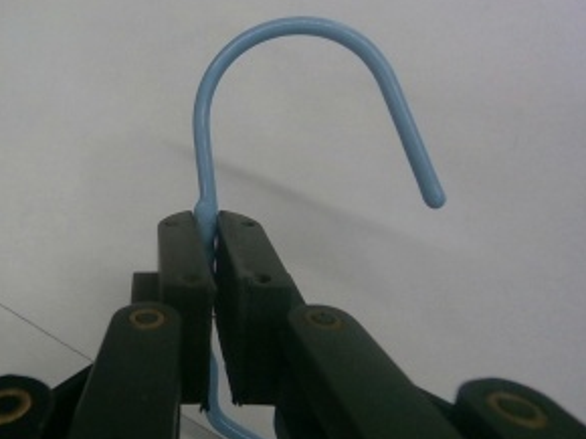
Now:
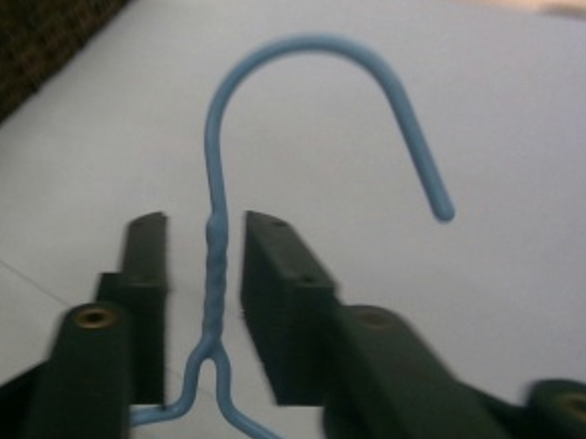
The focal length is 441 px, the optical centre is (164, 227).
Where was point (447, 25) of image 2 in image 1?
out of view
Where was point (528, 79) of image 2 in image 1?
out of view
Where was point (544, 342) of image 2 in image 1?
[576, 319]
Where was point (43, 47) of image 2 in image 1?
out of view
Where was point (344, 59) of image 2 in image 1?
out of view
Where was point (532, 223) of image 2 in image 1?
[574, 158]
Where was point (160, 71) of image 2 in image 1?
out of view
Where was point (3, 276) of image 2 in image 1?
out of view
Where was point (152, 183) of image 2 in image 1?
[72, 95]
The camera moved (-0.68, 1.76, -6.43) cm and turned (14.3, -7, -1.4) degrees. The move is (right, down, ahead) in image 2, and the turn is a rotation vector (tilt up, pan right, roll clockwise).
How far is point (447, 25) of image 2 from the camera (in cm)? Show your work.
Same point in image 1: out of view, so can't triangulate
Depth ≈ 27.5 cm
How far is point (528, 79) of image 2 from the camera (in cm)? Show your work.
Same point in image 1: out of view, so can't triangulate
Depth ≈ 24.2 cm
